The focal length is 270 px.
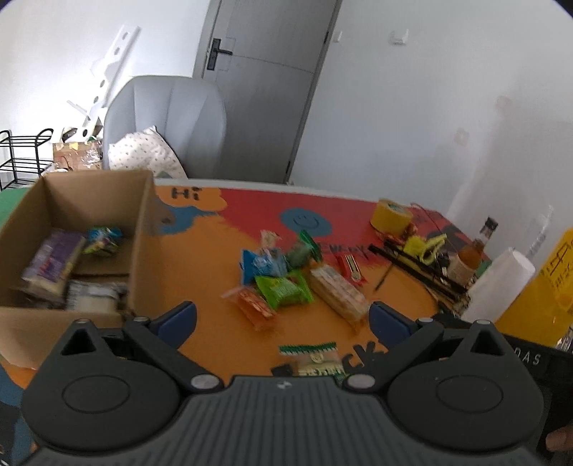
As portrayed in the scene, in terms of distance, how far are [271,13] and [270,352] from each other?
1.945 m

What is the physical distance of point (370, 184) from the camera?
3.868 feet

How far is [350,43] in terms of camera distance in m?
1.271

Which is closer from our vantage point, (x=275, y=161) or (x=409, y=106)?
(x=409, y=106)

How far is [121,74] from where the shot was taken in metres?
1.266

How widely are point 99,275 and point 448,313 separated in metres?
0.478

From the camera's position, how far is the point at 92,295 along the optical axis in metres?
0.193

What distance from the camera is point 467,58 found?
0.589 meters

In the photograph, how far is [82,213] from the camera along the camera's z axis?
0.263m

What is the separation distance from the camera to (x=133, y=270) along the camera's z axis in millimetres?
158

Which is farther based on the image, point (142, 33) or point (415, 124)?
point (142, 33)

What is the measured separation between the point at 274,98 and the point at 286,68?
0.791 ft

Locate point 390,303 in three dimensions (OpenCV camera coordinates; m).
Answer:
(0.153, 0.089, 0.351)

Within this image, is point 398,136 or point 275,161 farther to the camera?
point 275,161

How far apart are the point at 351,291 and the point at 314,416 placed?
0.281m

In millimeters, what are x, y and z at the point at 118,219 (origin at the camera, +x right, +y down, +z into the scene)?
(-207, -26, 288)

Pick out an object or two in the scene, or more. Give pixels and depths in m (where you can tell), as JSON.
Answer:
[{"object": "green-edged white packet", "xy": [315, 355], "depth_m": 0.227}, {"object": "small blue-green packet", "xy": [104, 240], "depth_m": 0.256}, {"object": "purple packet", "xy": [54, 258]}, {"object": "grey armchair", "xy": [168, 122], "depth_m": 0.880}, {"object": "open cardboard box", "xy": [141, 247], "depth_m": 0.187}]

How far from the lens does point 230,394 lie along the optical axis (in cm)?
5.4
